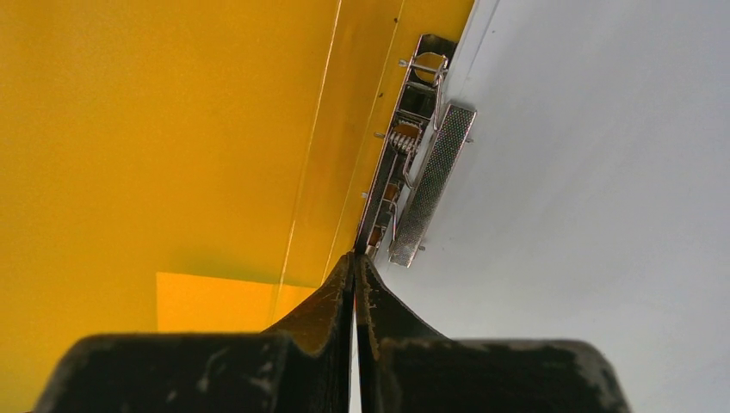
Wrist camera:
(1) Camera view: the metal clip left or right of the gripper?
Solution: right
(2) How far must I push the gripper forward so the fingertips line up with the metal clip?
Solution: roughly 0.011m
